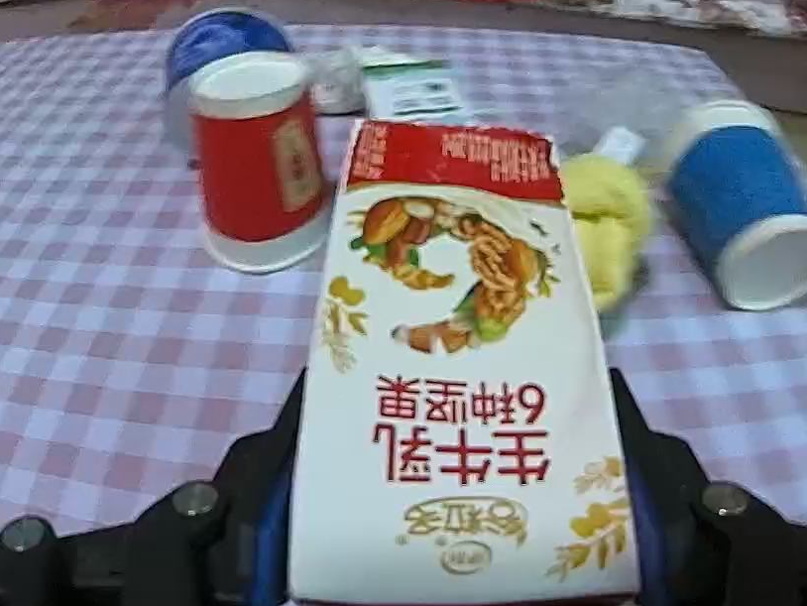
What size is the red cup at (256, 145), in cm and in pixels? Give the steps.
Physical size ≈ 9.8 cm
Edges: (245, 53), (273, 271)
Size in the image = √((273 − 245)² + (271 − 53)²) = 220 px
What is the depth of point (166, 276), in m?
0.255
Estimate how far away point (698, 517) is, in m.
0.074
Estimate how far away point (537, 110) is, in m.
0.400
